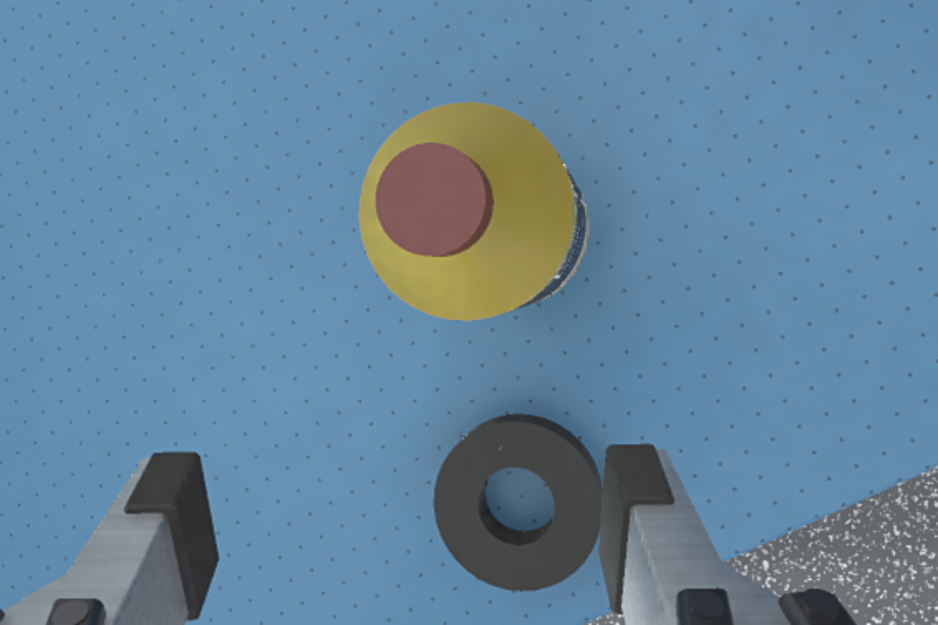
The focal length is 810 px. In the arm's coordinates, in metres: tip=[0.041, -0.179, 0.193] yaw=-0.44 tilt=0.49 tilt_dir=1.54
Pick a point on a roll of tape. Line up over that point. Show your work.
Roll of tape: at (501, 542)
Spot straight below the gripper: (536, 369)
Gap right in the picture ~ -0.015 m
Gap up in the picture ~ -0.070 m
Picture right, in the arm's axes = (cos(yaw), sin(yaw)) = (cos(-0.44), sin(-0.44)) = (0.905, -0.426)
Picture up, in the arm's axes = (-sin(yaw), cos(yaw)) = (0.426, 0.905)
Move = gap right * picture right + gap up * picture up = -0.015 * (0.905, -0.426) + (-0.070) * (0.426, 0.905) = (-0.043, -0.057) m
Goal = tip + move = (0.041, -0.179) + (-0.043, -0.057) = (-0.002, -0.236) m
Length of the move = sqrt((-0.043)**2 + (-0.057)**2) = 0.071 m
Lined up to begin with (within 0.02 m)? 0.071 >= 0.02, so no
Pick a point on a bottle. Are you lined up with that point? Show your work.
Bottle: at (464, 211)
Spot straight below the gripper: (536, 369)
Gap right in the picture ~ -0.002 m
Gap up in the picture ~ 0.058 m
Picture right, in the arm's axes = (cos(yaw), sin(yaw)) = (cos(-0.44), sin(-0.44)) = (0.905, -0.426)
Picture up, in the arm's axes = (-sin(yaw), cos(yaw)) = (0.426, 0.905)
Move = gap right * picture right + gap up * picture up = -0.002 * (0.905, -0.426) + 0.058 * (0.426, 0.905) = (0.023, 0.053) m
Goal = tip + move = (0.041, -0.179) + (0.023, 0.053) = (0.064, -0.126) m
Length of the move = sqrt(0.023**2 + 0.053**2) = 0.058 m
Lined up (within 0.02 m)? 0.058 >= 0.02, so no
